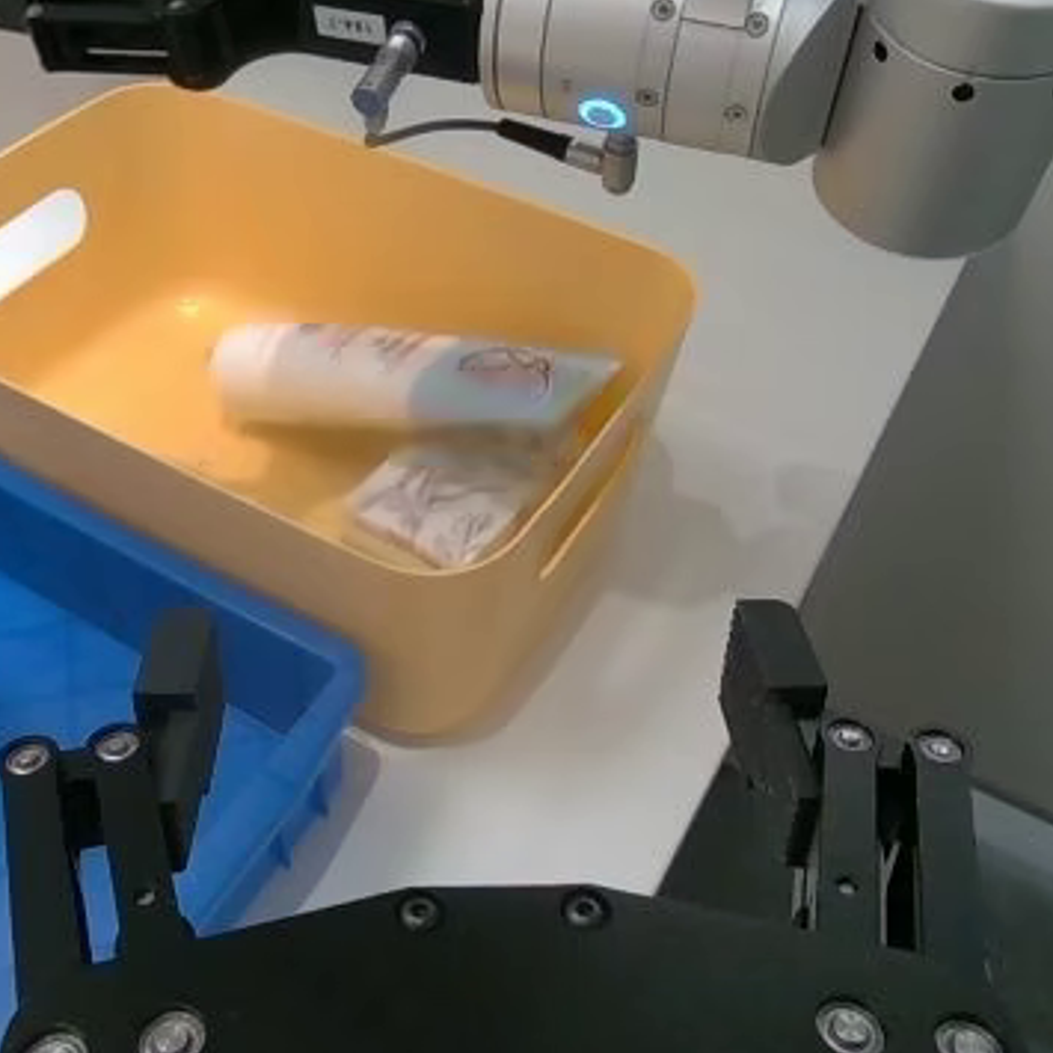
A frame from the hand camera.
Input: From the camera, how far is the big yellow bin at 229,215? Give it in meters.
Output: 0.613
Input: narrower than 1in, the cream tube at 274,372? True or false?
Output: false
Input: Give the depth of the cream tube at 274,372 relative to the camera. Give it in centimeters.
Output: 55.9
